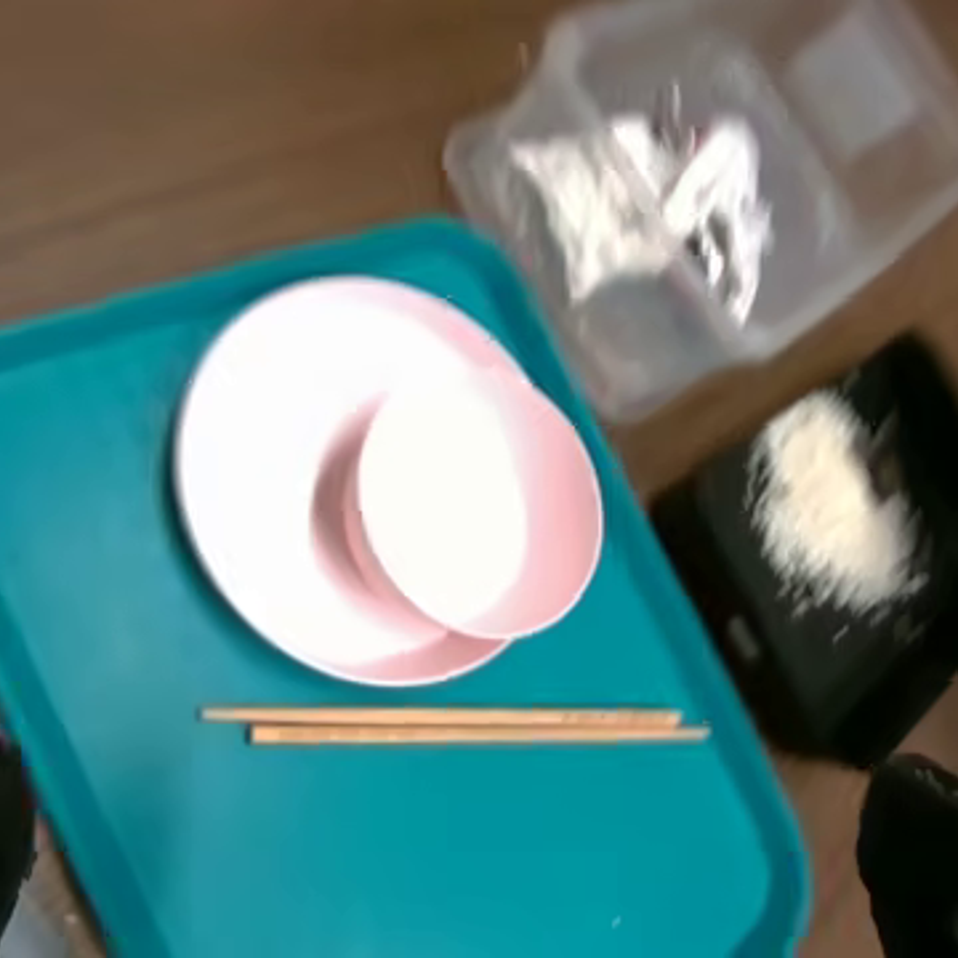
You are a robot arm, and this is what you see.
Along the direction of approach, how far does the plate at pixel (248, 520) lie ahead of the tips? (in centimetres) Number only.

24.5

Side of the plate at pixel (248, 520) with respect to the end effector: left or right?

left

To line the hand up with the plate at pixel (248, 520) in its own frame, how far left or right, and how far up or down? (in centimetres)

left: 8.3 and down: 10.1

